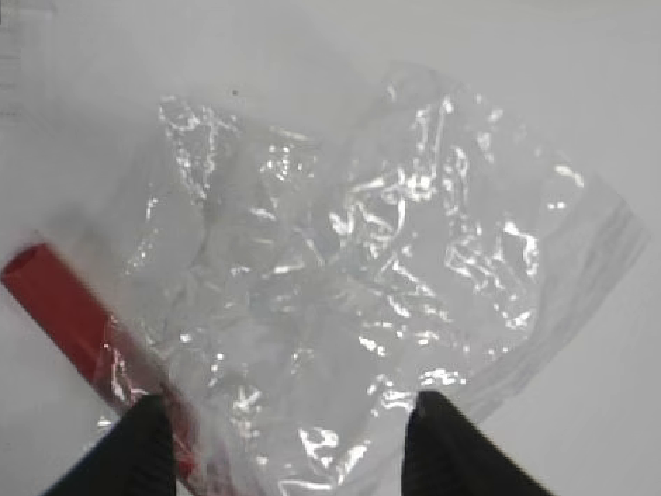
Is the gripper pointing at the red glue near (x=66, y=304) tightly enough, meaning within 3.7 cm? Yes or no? no
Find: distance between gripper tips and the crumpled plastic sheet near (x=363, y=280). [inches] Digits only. 3.1
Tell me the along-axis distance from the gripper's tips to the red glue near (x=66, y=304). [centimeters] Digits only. 3.9
